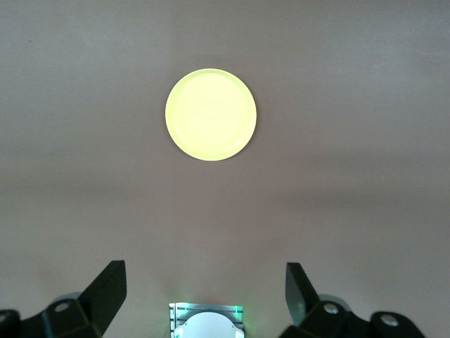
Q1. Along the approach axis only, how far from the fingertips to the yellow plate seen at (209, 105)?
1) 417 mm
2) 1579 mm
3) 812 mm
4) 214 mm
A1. 1

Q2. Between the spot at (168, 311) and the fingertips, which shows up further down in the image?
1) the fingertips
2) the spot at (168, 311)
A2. 2

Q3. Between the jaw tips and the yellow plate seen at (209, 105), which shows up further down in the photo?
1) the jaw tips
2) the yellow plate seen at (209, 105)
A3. 1

